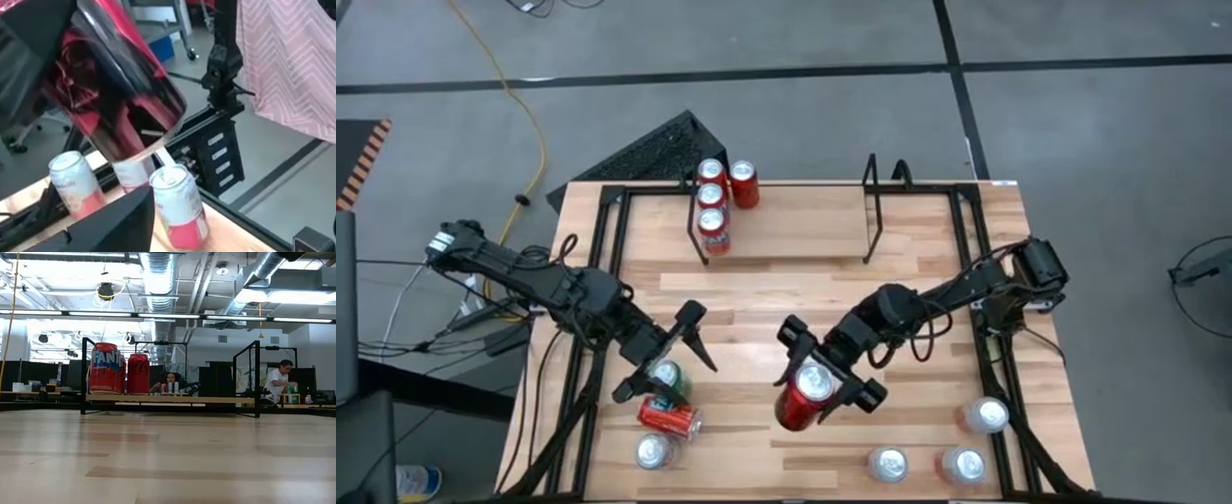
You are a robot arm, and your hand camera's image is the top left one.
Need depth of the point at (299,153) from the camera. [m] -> 2.017 m
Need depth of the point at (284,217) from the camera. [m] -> 1.593 m
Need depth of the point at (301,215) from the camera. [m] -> 1.567 m
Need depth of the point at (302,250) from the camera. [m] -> 0.413 m
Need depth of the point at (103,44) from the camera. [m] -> 0.205 m
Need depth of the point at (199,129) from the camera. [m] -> 0.845 m
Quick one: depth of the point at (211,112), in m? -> 0.882 m
